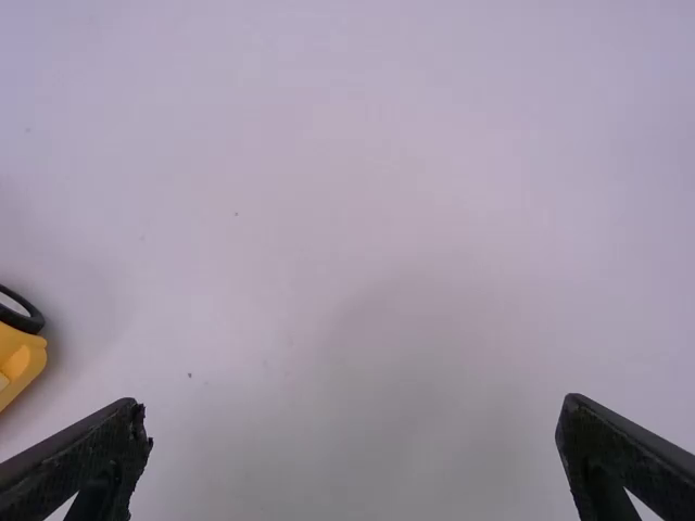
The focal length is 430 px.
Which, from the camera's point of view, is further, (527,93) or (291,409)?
(527,93)

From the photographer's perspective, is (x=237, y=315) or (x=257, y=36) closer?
(x=237, y=315)

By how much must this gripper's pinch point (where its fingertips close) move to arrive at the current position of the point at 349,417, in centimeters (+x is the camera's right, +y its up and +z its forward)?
(-0.1, -2.0, 5.9)

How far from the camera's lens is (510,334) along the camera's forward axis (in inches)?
6.59

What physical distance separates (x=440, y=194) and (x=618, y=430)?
0.402ft

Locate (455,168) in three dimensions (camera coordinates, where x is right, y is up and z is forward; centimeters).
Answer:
(4.6, 4.2, 18.5)

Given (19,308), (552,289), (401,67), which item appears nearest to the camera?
(19,308)

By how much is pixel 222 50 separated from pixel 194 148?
5.0cm

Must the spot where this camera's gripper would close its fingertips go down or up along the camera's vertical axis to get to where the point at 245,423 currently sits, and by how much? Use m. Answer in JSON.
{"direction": "down", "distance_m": 0.021}

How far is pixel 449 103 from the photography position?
19.4 cm

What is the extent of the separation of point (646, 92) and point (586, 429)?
0.197 m

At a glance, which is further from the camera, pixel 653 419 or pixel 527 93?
pixel 527 93

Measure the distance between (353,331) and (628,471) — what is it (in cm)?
10.2

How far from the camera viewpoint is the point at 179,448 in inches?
5.73

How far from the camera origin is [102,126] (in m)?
0.175

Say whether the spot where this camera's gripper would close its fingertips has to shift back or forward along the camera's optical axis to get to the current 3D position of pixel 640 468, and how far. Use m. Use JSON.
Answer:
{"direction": "back", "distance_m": 0.027}

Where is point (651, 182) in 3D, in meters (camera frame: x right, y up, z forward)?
(0.138, 0.038, 0.193)

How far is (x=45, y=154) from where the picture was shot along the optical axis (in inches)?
6.66

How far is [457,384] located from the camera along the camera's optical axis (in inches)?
6.31

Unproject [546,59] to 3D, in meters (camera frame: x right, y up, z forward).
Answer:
(0.097, 0.101, 0.206)

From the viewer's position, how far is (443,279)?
171 millimetres

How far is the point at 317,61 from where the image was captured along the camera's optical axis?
0.193 metres

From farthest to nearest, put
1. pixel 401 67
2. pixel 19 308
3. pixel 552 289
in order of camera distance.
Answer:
pixel 401 67 > pixel 552 289 > pixel 19 308

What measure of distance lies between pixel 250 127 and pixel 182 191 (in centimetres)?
3.9

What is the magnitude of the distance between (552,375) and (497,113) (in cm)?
11.7

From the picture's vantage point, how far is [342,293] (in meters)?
0.165

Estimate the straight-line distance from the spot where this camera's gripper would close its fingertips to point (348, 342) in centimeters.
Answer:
6.6
